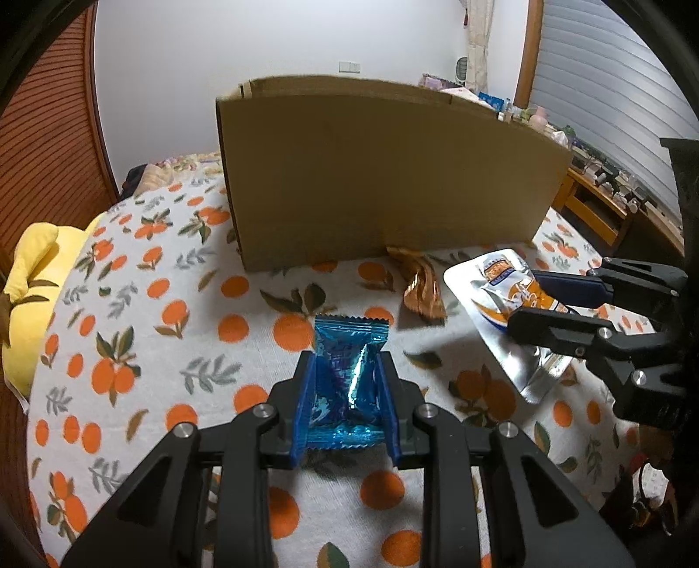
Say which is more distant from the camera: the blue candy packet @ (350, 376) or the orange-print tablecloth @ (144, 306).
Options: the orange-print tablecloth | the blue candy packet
the orange-print tablecloth
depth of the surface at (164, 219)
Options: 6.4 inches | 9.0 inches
9.0 inches
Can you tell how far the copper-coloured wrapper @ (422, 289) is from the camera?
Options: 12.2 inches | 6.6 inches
6.6 inches
